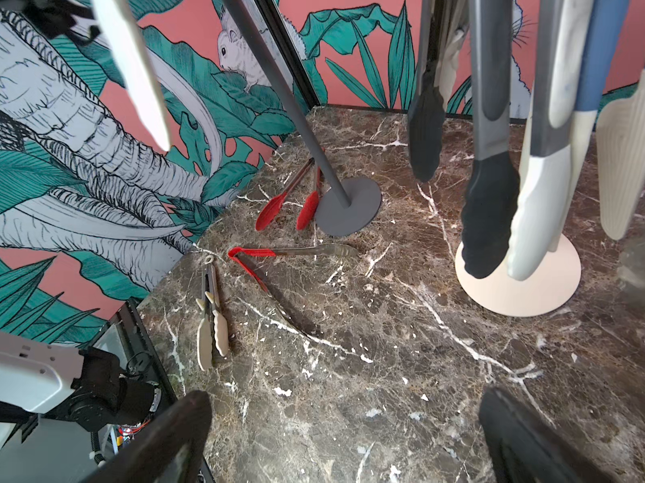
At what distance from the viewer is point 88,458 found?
0.50 m

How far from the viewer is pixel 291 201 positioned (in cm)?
63.4

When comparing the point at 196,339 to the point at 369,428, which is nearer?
the point at 369,428

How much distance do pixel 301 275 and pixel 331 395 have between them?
0.656 feet

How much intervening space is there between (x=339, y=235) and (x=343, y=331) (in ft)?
0.56

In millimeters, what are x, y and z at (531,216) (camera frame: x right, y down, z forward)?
(112, -13, 138)

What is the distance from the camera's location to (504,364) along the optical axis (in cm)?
29.4

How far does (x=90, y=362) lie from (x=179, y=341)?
15.2 cm

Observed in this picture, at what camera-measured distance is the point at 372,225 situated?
489mm

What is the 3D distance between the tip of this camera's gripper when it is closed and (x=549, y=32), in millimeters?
150

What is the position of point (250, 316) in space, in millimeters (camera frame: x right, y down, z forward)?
(-130, 129, 506)

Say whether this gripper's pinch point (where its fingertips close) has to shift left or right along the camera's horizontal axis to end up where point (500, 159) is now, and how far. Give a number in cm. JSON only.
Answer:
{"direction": "right", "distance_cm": 8.9}

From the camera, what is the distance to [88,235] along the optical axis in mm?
627

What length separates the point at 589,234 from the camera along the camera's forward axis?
0.32 metres

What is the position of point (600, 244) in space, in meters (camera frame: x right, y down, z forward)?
(0.344, 0.003, 0.310)

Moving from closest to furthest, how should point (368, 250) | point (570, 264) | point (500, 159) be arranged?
point (500, 159)
point (570, 264)
point (368, 250)

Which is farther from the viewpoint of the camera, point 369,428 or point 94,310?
point 94,310

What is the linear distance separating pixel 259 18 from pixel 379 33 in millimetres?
334

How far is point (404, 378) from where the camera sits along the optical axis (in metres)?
0.34

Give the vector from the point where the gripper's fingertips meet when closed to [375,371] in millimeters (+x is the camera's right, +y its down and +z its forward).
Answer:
(65, 110, 262)

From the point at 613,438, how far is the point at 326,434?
29.4 centimetres

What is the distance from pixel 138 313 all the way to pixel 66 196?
0.27 m

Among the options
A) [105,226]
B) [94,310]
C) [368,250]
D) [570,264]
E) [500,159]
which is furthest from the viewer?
[94,310]

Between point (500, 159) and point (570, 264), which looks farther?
point (570, 264)

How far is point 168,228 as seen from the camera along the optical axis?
0.73 meters

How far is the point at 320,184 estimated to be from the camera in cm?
61.8

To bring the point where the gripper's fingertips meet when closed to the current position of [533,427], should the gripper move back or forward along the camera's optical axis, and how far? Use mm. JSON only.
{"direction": "back", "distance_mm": 27}
